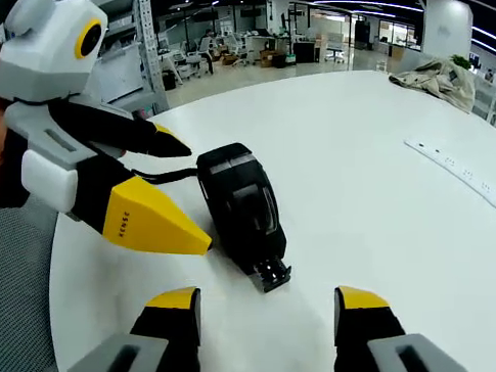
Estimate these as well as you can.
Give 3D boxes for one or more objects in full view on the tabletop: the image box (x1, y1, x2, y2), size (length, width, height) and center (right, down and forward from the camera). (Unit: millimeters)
- black stapler: [197, 143, 291, 292], [86, 44, 85], [-1, 30, 163] mm

